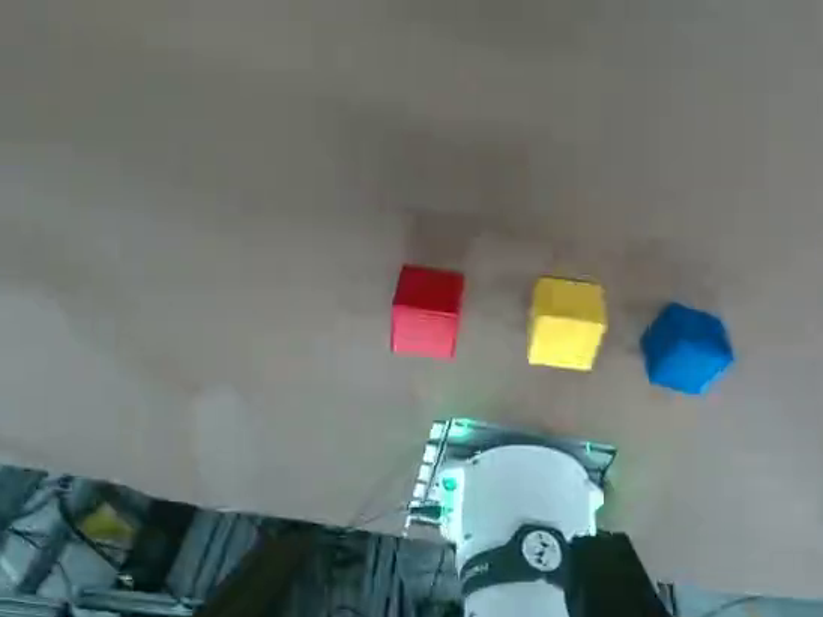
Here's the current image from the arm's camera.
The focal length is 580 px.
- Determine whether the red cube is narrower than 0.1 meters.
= Yes
